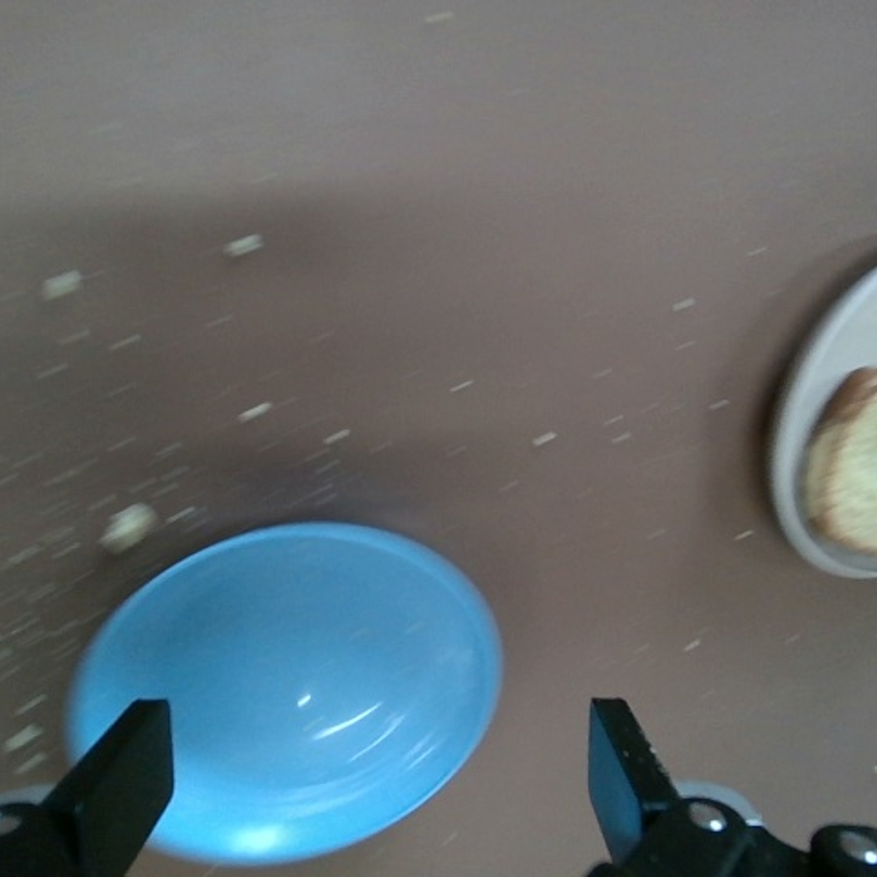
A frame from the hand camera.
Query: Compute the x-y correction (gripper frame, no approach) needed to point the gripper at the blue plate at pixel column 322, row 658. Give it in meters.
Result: Left 0.043 meters and down 0.060 meters.
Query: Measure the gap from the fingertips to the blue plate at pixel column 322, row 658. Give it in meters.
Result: 0.198 meters.
